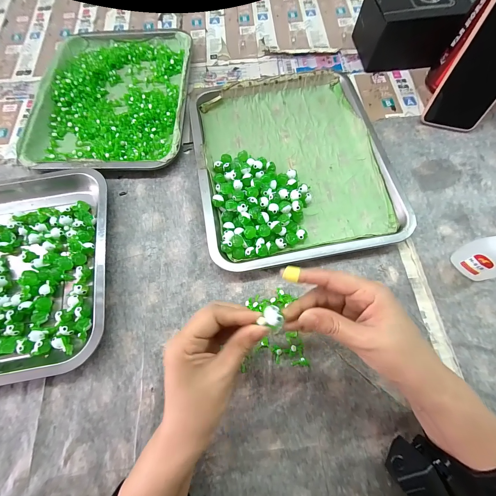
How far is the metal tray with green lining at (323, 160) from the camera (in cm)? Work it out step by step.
Edge pixels: (208, 253), (416, 216)
Real span ≈ 30.3 cm
Span in the image = sqrt((416 - 208)^2 + (253 - 216)^2) = 211 px
Focal length ≈ 240 px
Distance from the camera = focal length * real span / span in the image = 240 * 30.3 / 211 = 34.5 cm
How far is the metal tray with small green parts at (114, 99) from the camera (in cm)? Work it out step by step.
Edge pixels: (33, 101), (186, 101)
Real span ≈ 25.4 cm
Span in the image = 186 - 33 = 153 px
Distance from the camera = focal length * real span / span in the image = 240 * 25.4 / 153 = 39.8 cm
